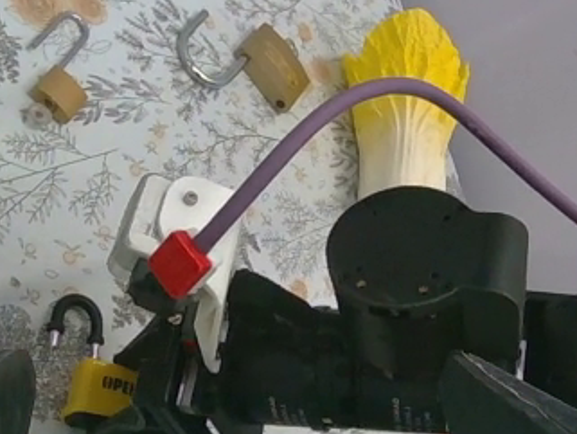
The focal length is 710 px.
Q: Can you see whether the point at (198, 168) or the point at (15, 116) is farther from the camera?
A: point at (198, 168)
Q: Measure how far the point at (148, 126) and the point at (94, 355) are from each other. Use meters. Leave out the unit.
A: 0.177
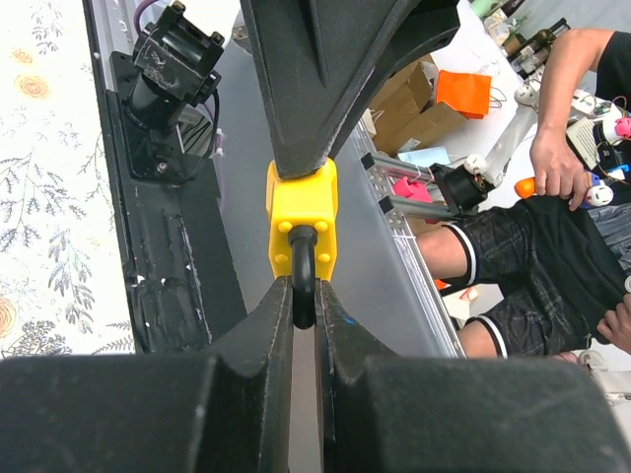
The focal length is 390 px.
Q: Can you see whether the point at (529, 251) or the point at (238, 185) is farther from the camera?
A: point at (529, 251)
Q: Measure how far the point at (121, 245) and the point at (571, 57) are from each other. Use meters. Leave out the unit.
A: 0.852
